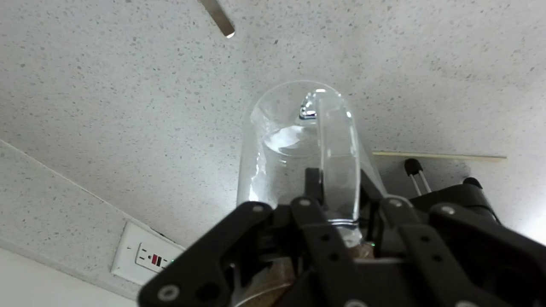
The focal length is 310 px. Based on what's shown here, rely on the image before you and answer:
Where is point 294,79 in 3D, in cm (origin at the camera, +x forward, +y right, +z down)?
(33.6, 2.0, -8.0)

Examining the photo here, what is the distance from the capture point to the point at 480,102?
0.362 metres

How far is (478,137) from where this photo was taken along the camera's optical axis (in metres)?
0.398

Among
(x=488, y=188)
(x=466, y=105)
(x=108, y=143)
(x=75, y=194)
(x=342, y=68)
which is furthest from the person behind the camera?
(x=488, y=188)

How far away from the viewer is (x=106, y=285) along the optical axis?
1.338 feet

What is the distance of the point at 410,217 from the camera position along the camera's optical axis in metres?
0.117

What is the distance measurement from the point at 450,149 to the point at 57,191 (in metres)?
0.515

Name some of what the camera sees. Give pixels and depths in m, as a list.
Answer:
- thin pale stick [439,156]: 0.417 m

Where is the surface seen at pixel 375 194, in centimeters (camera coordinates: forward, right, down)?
(14.3, 4.6, 1.8)

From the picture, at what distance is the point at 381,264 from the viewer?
9.6cm

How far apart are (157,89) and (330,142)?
0.250 m

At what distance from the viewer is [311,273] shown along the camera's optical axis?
86 mm

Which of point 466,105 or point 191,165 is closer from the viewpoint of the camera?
point 466,105

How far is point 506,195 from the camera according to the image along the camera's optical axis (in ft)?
1.565

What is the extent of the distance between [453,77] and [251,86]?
0.218 m

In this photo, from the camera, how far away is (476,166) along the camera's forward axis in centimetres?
43.3

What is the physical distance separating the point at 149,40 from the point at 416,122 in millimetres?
310

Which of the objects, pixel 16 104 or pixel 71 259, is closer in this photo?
pixel 16 104
